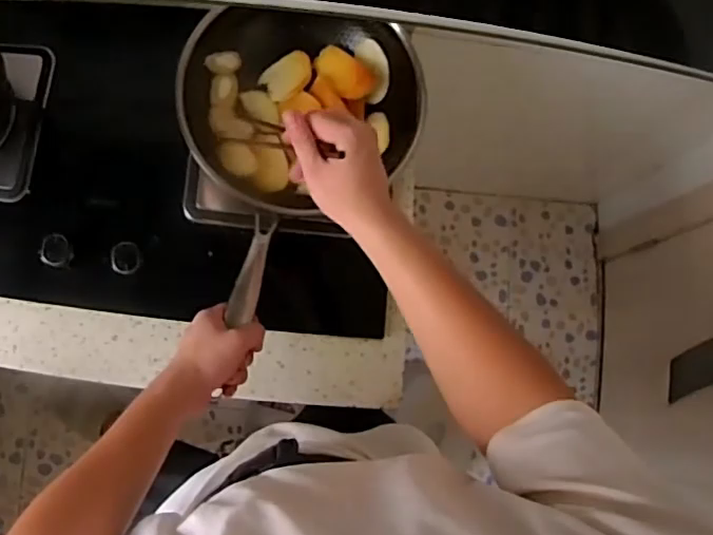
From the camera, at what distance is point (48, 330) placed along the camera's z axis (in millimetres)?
765

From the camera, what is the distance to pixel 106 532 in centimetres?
47.5

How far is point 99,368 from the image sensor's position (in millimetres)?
776

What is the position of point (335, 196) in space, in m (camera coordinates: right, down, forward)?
(-0.019, -0.064, 0.595)

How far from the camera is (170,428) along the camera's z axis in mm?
574

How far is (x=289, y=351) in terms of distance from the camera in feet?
2.754

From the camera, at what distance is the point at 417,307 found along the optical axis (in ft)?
1.863

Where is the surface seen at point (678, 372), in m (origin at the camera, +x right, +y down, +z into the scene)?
(0.850, 0.286, 1.528)

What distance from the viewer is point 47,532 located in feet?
1.421

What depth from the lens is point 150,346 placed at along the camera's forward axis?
0.792 m

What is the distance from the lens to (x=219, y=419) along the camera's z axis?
5.126 feet
